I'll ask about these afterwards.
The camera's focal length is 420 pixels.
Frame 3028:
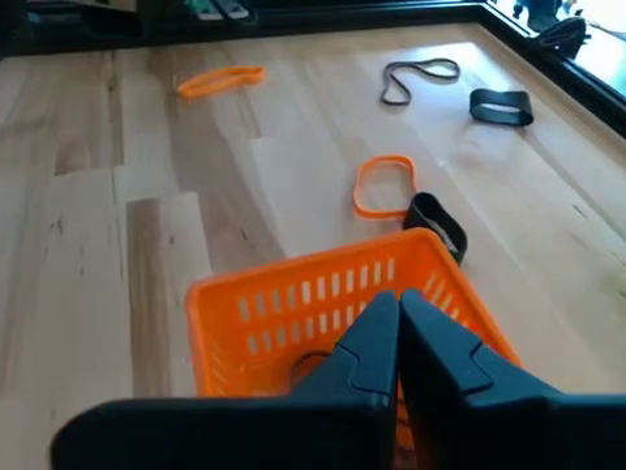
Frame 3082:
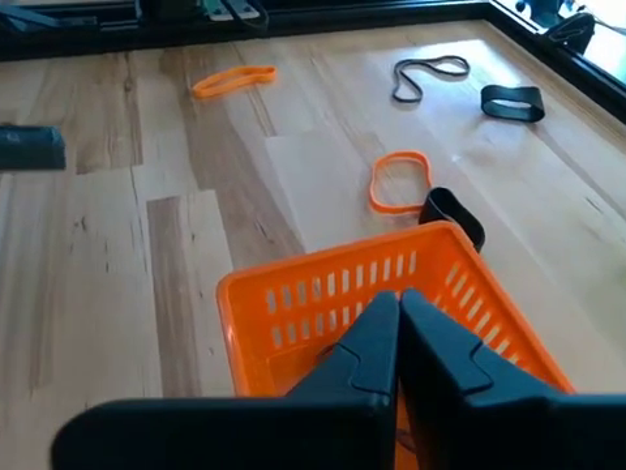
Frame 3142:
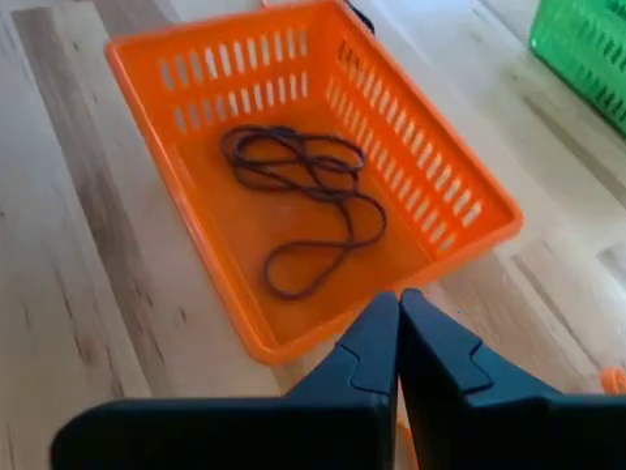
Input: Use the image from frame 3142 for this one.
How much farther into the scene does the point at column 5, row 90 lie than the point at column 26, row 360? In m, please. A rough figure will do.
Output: Around 0.07 m.
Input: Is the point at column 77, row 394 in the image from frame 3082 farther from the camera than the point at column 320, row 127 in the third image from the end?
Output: Nope.
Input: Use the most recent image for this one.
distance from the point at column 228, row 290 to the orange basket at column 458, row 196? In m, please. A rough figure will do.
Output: Around 0.10 m.
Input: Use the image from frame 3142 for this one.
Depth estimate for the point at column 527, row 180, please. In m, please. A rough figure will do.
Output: Around 0.24 m.
